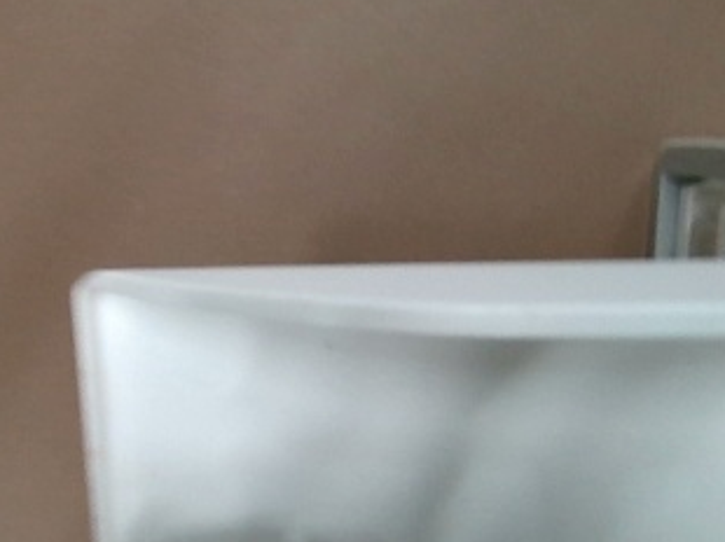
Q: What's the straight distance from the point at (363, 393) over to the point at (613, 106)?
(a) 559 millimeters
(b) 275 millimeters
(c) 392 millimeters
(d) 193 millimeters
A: b
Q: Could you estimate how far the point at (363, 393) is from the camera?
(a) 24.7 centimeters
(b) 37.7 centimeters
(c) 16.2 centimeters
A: c
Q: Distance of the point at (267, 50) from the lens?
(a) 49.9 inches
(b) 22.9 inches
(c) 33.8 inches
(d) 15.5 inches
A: d
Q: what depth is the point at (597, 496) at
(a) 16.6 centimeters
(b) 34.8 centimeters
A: a
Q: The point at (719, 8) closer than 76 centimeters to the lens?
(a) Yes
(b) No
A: a
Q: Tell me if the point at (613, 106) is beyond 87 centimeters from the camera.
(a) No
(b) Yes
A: a
